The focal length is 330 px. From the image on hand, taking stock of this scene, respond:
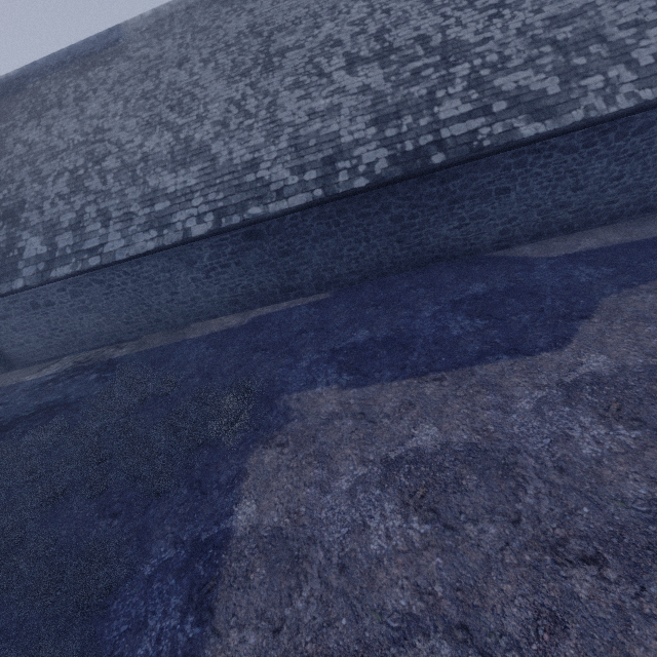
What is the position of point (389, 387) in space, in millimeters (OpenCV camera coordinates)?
(1252, 1210, 6734)

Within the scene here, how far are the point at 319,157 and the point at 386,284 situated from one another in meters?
4.07

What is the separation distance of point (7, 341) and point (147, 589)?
12.5 meters

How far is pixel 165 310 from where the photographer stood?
1138cm

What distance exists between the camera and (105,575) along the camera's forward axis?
509 centimetres

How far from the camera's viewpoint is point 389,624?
12.6 ft

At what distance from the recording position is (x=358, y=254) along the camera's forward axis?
9977 millimetres

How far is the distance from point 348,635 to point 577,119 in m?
10.9

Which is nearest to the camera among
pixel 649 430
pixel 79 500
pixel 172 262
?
pixel 649 430

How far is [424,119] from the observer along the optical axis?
8625mm

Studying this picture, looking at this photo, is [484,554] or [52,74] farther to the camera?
[52,74]

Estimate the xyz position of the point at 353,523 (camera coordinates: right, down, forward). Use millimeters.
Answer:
(371, 2866, 4840)

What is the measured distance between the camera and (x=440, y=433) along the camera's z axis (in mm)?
5590

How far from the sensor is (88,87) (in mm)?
11734

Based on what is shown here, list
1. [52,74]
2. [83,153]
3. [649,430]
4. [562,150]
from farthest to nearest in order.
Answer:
[52,74], [83,153], [562,150], [649,430]

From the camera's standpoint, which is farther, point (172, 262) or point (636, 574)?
point (172, 262)

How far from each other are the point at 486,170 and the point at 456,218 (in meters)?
1.32

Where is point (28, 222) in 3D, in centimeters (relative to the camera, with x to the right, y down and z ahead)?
(-1027, -363, 1123)

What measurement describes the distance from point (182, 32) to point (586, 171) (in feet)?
44.4

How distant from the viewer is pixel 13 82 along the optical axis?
41.7ft

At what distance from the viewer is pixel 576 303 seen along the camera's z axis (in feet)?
23.5

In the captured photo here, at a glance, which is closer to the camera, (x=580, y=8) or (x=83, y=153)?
(x=580, y=8)

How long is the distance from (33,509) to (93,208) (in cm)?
874
